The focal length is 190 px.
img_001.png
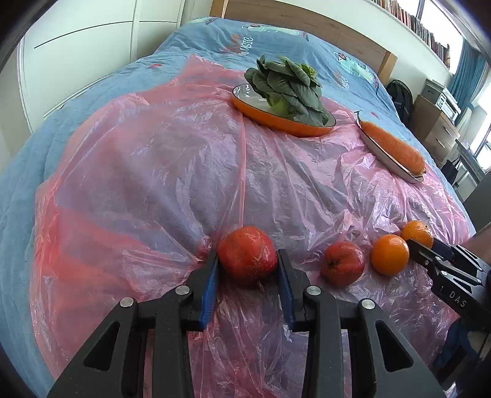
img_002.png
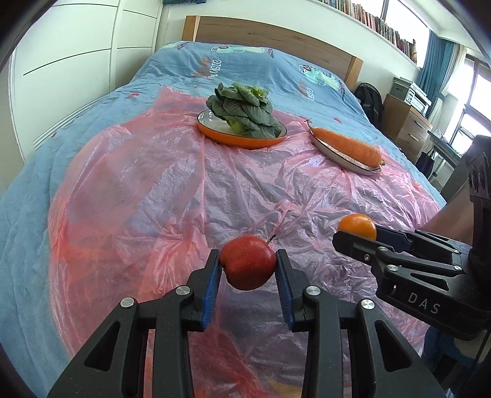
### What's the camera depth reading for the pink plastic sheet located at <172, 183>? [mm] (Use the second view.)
190 millimetres

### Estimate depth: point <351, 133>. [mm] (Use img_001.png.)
251 millimetres

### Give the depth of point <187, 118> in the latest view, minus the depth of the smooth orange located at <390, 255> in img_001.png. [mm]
203 millimetres

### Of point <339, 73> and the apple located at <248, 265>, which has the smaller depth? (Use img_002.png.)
the apple located at <248, 265>

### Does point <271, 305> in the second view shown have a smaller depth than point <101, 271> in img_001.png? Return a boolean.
false

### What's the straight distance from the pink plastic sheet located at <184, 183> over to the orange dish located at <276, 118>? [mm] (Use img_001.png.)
148 millimetres

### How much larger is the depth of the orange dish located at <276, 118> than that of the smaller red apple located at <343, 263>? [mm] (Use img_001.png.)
103 millimetres

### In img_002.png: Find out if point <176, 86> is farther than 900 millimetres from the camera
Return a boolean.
false

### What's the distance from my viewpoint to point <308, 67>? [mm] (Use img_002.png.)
918 millimetres

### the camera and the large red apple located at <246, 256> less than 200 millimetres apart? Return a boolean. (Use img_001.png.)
true

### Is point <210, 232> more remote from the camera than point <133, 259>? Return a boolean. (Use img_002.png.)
true

